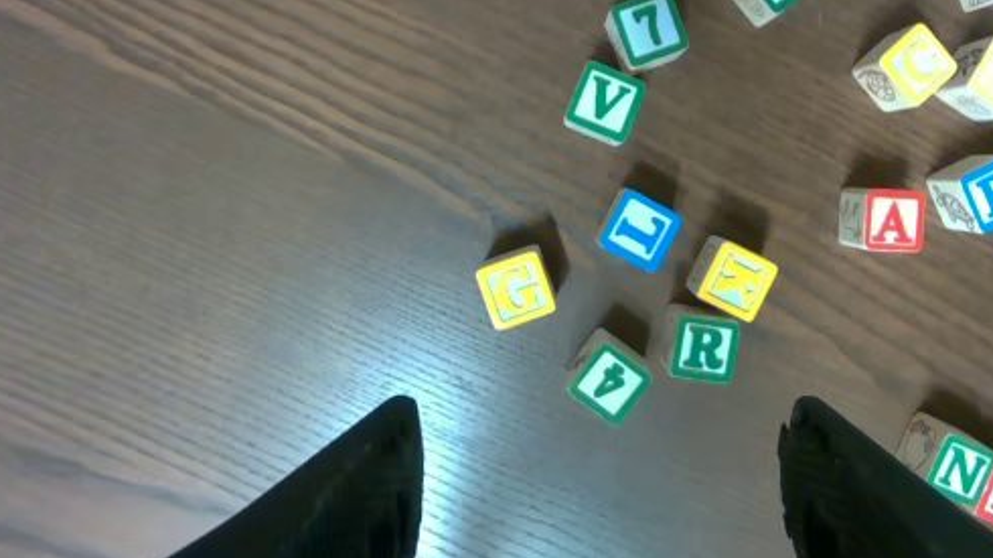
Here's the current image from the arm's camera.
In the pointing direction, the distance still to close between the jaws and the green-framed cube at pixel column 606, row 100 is 0.22 meters.
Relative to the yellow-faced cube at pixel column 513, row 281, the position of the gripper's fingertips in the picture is lower.
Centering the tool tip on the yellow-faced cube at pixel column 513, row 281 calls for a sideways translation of 0.04 meters to the left.
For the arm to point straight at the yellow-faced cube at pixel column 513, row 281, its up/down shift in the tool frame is 0.09 meters down.
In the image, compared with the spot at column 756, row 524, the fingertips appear higher.
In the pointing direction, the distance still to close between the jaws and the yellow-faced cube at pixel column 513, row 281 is 0.19 meters.
